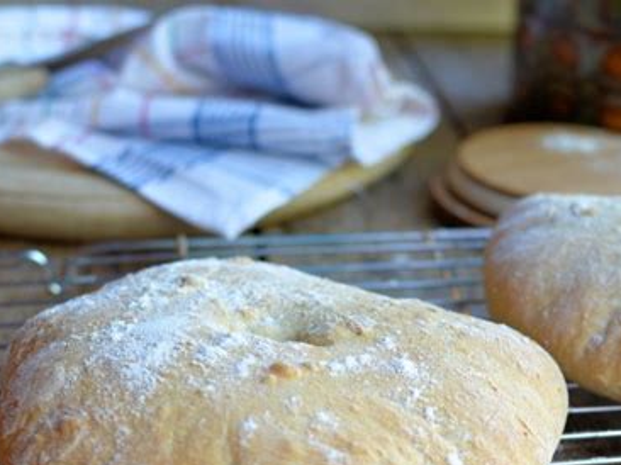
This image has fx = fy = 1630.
* **depth of the round flatbread loaf located at <272, 418>:** 61 cm
* **measured distance the round flatbread loaf located at <272, 418> to pixel <131, 425>:** 5 cm
* **more remote of pixel <131, 425> and pixel <68, 226>:** Pixel <68, 226>
* **pixel <279, 360> observed depth:** 63 cm
* **Euclidean pixel <279, 360>–pixel <68, 226>:** 28 cm
* **pixel <119, 394> depth (from camera):** 62 cm
